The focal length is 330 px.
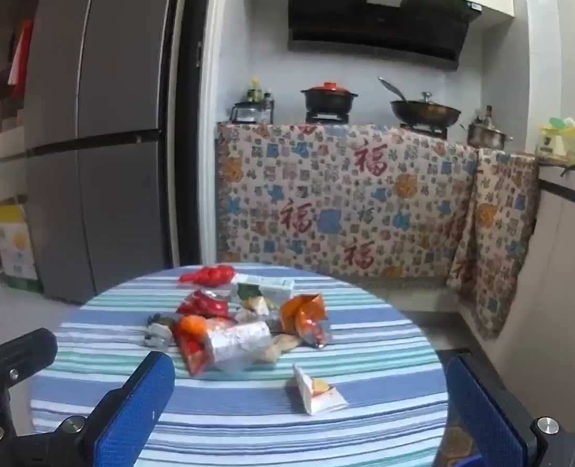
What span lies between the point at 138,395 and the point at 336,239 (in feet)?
3.73

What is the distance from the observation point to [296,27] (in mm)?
1385

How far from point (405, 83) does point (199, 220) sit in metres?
1.27

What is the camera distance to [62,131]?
1.12 m

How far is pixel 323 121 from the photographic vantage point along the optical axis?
1348mm

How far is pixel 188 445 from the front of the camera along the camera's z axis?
0.29 m

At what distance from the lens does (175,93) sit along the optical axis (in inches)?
40.50

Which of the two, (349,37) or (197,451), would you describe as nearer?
(197,451)

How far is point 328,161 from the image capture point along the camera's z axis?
1.11 metres

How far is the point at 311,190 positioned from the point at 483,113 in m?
1.12

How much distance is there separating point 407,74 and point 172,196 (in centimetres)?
133.4

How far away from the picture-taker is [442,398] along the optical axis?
1.229 feet

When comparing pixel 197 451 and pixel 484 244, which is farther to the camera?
pixel 484 244

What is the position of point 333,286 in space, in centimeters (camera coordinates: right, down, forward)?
(10.4, 11.8, 71.9)

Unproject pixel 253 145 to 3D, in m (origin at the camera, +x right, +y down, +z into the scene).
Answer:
(-0.121, -0.313, 1.119)

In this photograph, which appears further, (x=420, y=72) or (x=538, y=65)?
(x=420, y=72)

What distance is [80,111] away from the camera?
1090 millimetres

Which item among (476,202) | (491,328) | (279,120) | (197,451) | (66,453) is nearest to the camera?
(66,453)

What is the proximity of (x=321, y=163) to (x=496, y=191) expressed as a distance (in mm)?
629

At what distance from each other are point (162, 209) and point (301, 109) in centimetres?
90.1

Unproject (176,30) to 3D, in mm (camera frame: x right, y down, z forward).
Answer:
(-408, -738, 957)

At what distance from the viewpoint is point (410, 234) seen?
3.800ft

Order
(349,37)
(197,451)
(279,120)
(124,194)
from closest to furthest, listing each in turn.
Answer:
(197,451) < (124,194) < (349,37) < (279,120)
